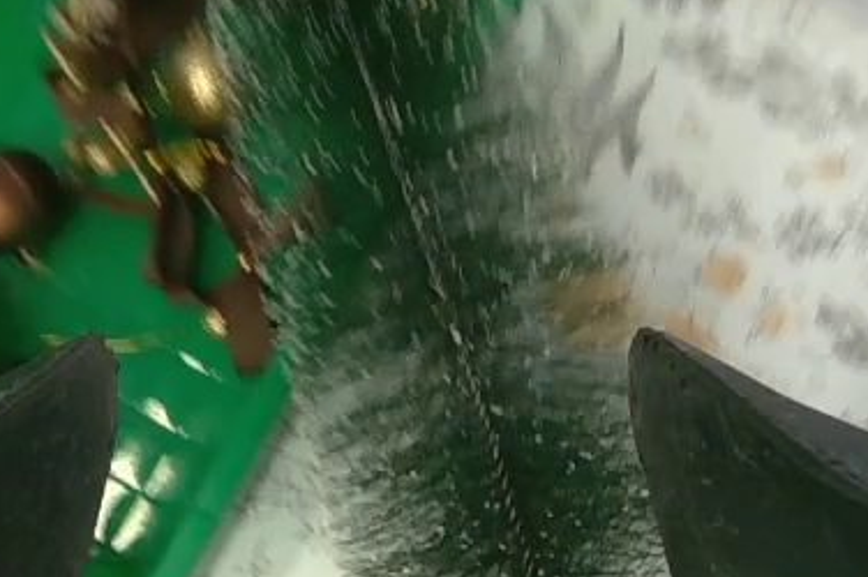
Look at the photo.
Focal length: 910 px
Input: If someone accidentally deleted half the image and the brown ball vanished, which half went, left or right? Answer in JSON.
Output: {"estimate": "left"}
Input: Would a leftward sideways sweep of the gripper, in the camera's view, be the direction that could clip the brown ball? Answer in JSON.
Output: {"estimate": "yes"}
